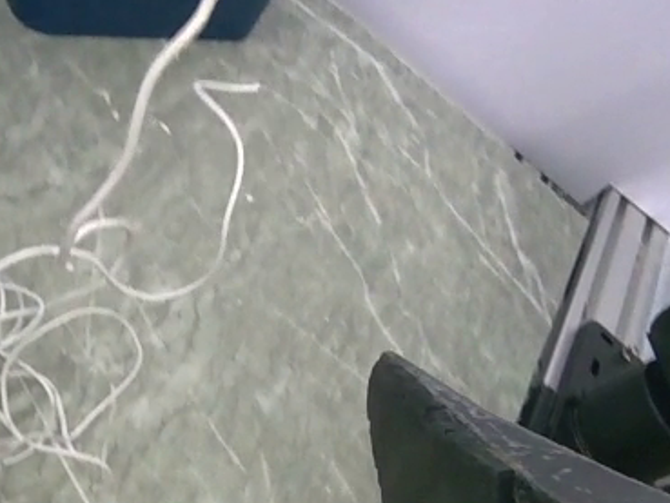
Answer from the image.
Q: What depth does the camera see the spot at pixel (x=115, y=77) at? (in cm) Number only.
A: 47.5
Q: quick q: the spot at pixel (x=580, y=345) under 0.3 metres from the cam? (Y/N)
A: N
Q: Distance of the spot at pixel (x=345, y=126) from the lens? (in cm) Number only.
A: 57.8
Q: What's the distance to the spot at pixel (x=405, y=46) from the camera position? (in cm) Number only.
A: 73.9
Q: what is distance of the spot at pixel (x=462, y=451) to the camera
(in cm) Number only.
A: 10.0
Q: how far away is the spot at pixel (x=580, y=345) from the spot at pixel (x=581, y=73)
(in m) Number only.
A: 0.252
